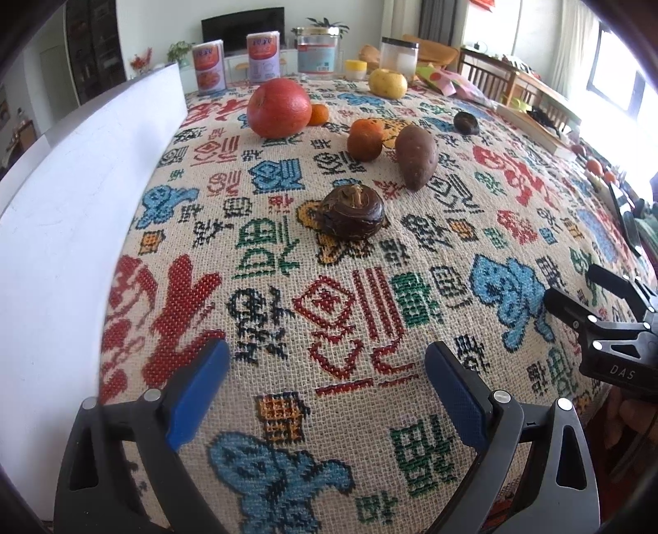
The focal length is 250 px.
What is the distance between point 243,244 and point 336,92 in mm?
358

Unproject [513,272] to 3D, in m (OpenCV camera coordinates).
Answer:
(0.133, 0.000, 0.143)

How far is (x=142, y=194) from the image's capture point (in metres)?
0.18

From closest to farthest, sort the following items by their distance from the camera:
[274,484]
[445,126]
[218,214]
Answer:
[274,484], [218,214], [445,126]

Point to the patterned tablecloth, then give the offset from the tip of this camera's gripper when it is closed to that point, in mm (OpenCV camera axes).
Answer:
(329, 312), offset (2, -15, -5)

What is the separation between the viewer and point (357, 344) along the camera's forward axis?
0.381 feet

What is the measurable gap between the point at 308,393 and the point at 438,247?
118 mm

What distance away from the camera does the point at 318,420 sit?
9.5 centimetres

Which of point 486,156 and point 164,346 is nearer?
point 164,346

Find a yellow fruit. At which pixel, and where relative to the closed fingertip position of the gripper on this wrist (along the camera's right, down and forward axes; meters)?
(388, 83), offset (0.101, -0.341, 0.188)

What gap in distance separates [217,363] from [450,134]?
0.36 metres

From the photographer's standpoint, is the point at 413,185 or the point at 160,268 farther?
the point at 413,185

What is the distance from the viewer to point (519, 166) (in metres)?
0.25

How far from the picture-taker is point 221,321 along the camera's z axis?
4.73 inches

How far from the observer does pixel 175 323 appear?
4.62 inches

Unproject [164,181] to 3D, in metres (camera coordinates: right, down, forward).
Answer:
(-0.152, -0.085, 0.193)

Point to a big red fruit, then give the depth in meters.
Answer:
(280, 107), 0.191 meters

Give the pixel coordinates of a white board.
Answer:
(82, 185)

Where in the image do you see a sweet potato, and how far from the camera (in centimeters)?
(416, 156), 17.3 centimeters

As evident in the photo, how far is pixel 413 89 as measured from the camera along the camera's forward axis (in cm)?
41.6

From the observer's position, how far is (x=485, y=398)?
0.06 meters

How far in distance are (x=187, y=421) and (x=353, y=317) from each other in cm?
8.9

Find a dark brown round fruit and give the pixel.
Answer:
(353, 211)
